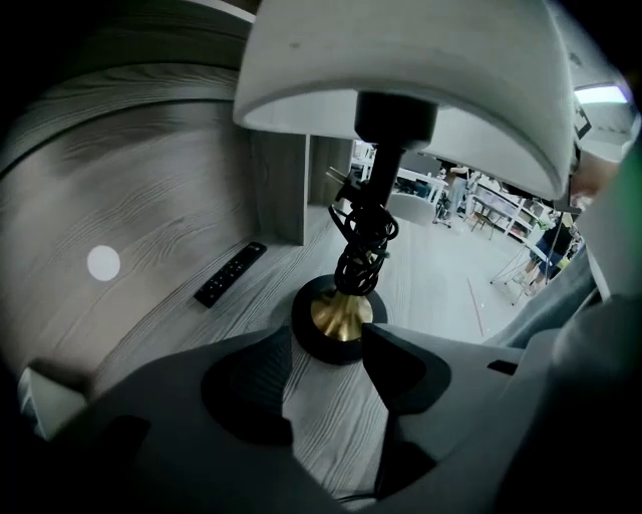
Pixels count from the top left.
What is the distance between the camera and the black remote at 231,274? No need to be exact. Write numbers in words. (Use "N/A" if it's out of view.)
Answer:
Twenty-six centimetres
